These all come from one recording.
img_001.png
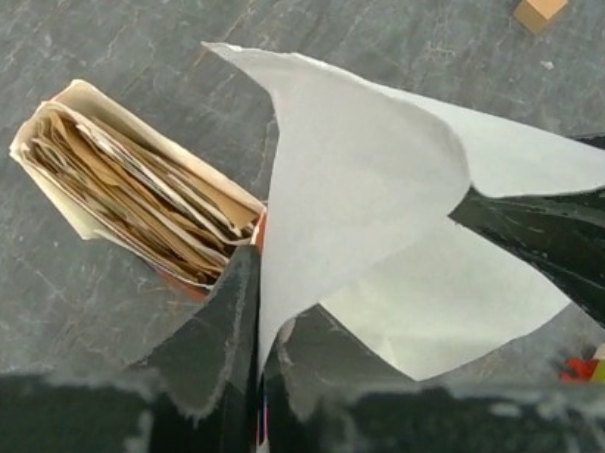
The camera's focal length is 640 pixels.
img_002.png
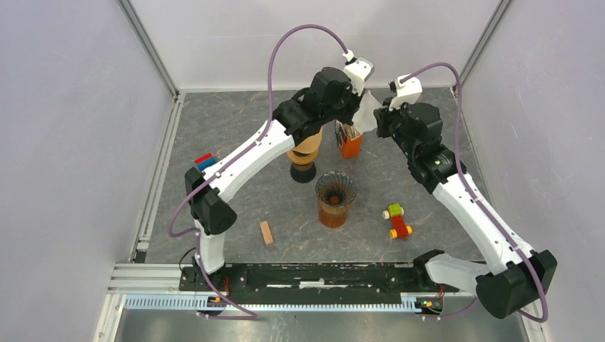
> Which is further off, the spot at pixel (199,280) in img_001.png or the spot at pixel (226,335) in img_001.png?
The spot at pixel (199,280) in img_001.png.
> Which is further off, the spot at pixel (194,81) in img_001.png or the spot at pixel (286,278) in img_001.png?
The spot at pixel (194,81) in img_001.png.
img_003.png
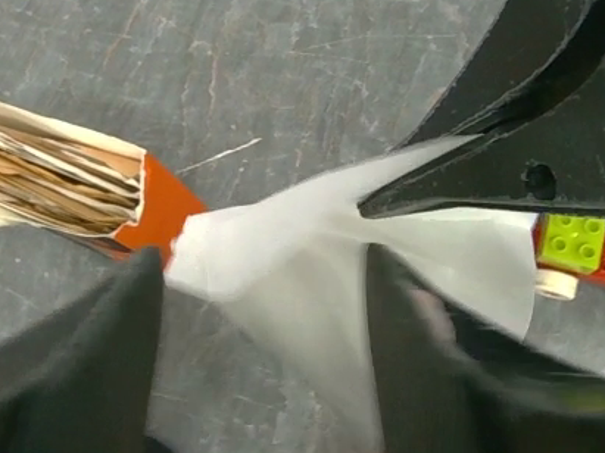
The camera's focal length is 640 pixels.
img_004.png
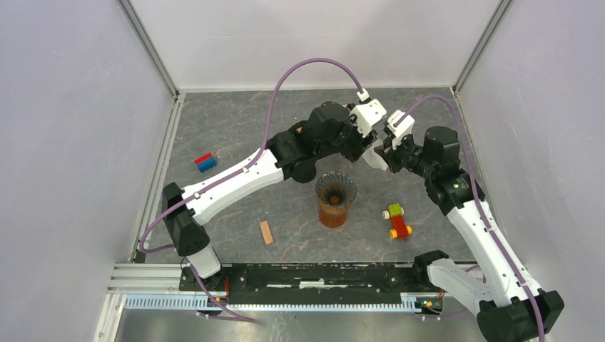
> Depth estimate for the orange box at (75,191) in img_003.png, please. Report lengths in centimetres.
35.4 cm.
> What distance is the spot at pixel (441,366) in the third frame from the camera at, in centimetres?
8.2 cm.
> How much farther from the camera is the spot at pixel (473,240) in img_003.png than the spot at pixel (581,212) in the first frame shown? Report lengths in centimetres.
6.7 cm.
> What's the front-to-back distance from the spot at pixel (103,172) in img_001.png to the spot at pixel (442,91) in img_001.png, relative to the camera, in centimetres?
15.7 cm.
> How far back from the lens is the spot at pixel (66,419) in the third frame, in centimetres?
7.5 cm.
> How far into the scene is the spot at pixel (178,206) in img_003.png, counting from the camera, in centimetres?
40.7 cm.
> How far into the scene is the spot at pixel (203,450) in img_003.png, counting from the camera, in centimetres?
43.0 cm.
